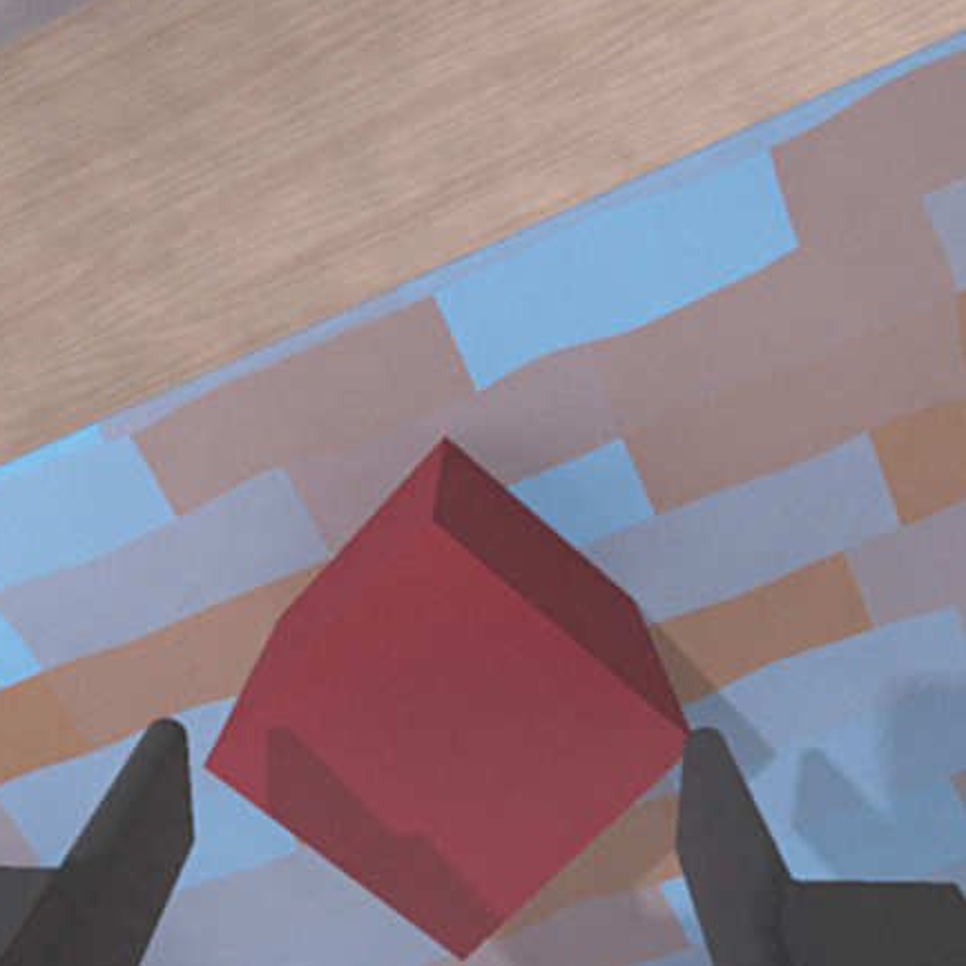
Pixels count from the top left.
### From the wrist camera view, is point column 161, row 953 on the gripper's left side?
Yes

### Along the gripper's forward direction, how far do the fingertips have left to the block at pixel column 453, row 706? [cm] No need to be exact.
2 centimeters ahead.

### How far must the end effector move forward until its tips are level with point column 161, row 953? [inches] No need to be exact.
Around 3 inches to go.

